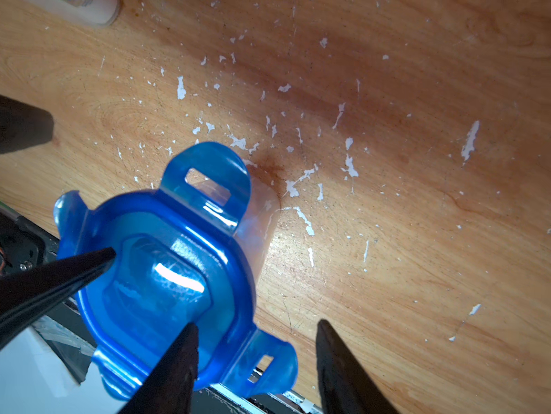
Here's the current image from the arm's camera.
The left/right gap between the gripper fingers and the lid at pixel (164, 272) measures 0.039 m to the left.
For the fingers to point right at the lid at pixel (164, 272), the wrist-cam view says move up.
The along-axis distance from the fingertips to the lid at pixel (164, 272) works out to 0.010 m.
